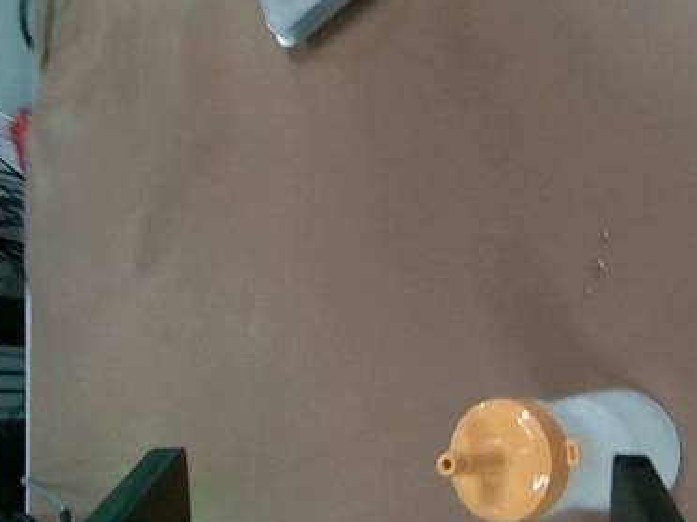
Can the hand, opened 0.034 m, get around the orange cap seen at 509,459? No
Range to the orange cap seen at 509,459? Looks like 31.5 cm.
